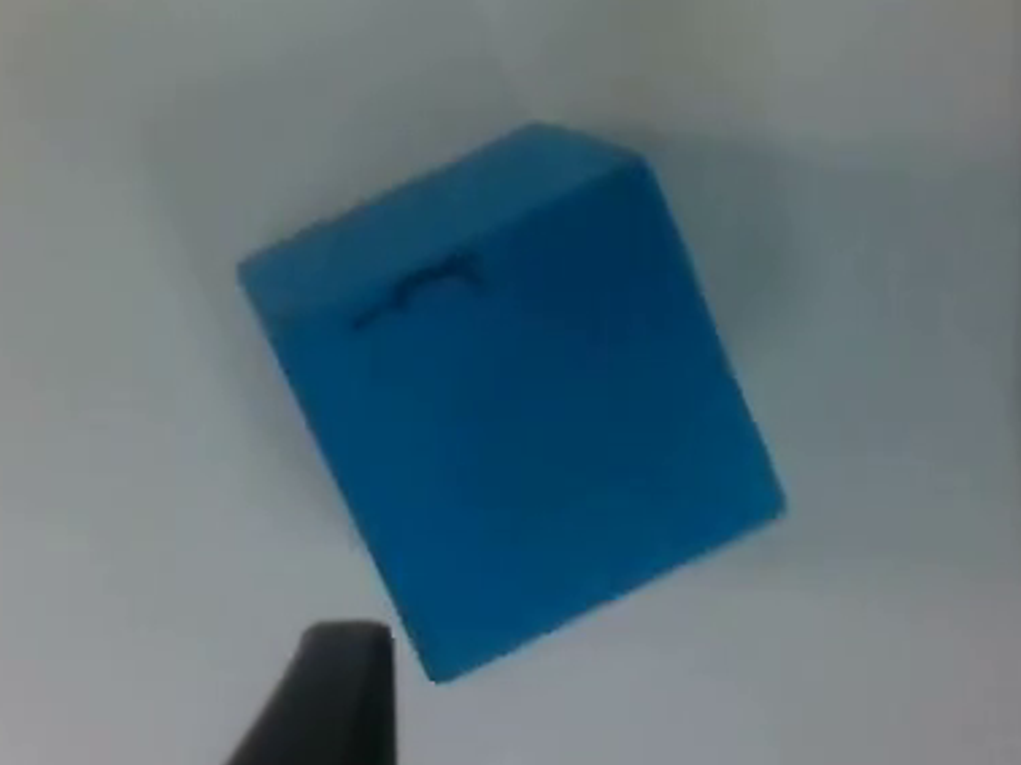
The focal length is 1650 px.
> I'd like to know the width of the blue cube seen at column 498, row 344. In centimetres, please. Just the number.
5.0
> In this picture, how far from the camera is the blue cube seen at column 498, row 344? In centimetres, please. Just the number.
19.8
